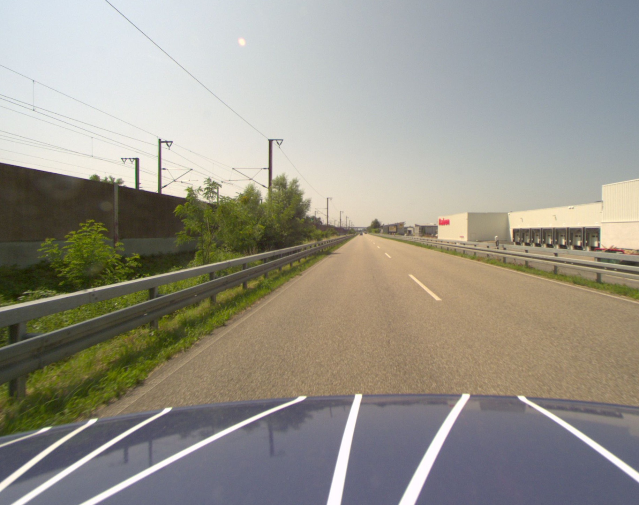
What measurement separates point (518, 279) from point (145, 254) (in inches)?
620

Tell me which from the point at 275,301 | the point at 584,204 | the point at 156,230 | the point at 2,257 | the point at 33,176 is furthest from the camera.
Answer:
the point at 584,204

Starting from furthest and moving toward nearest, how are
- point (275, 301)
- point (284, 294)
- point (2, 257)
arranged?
point (2, 257) → point (284, 294) → point (275, 301)

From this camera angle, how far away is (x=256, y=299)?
8008 millimetres

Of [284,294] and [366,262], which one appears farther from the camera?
[366,262]

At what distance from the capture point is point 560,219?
58.7 m

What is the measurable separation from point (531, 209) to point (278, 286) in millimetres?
78405

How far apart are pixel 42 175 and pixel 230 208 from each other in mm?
5585

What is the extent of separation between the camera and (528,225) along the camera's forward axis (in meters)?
69.4

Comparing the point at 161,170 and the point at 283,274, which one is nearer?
the point at 283,274

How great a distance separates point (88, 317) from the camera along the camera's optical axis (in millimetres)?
4212

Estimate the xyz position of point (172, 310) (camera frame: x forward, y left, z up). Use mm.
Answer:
(5400, 2263, -898)

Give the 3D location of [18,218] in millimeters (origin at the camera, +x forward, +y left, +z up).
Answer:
(10483, 8681, 1045)

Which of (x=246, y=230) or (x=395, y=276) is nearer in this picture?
(x=395, y=276)

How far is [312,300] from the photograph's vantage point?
8.18 m

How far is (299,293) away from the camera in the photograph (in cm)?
913

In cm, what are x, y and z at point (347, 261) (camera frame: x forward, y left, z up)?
(1789, -171, -50)

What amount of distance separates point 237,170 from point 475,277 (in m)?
31.3

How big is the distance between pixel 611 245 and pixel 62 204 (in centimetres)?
4329

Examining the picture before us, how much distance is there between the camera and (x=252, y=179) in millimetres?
36299

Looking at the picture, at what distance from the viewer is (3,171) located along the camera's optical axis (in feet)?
32.9

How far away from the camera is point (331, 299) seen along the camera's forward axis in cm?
813

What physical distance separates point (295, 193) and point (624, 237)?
107 feet
